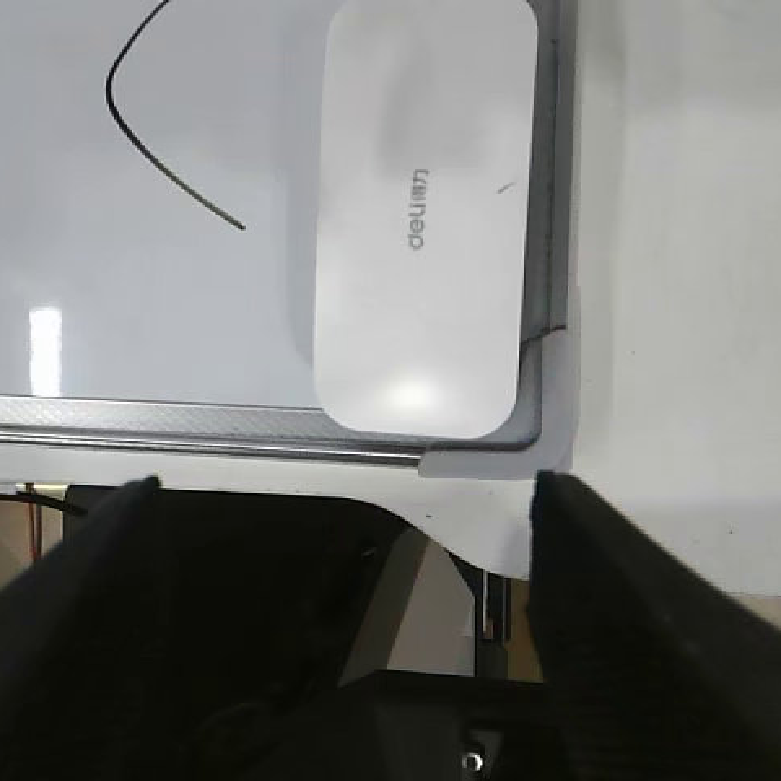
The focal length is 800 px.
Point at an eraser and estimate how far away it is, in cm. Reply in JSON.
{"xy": [428, 212], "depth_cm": 22.9}
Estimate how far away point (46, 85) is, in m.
0.286
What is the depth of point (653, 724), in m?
0.082
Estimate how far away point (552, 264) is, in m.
0.251
